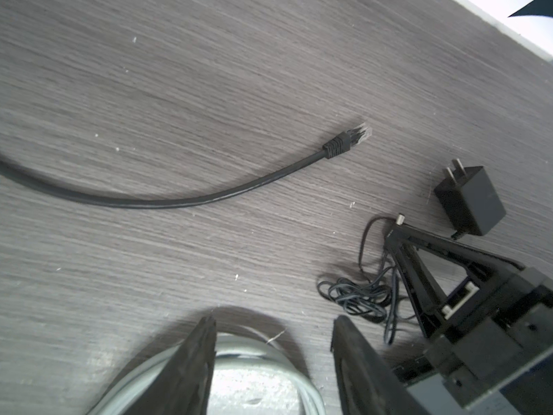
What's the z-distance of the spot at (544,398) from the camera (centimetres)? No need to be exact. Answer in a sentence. Along the camera's viewing axis, the spot at (544,398) is 12 centimeters out.
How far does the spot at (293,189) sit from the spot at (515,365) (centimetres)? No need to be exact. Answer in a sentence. Between the spot at (515,365) and the spot at (293,189), the distance is 15 centimeters.
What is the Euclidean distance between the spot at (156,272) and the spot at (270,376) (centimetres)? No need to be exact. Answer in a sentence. The straight-line distance between the spot at (156,272) and the spot at (270,376) is 12 centimeters.
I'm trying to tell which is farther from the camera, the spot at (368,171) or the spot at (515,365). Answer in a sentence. Ranking the spot at (368,171) and the spot at (515,365) by depth, the farther comes out as the spot at (368,171).
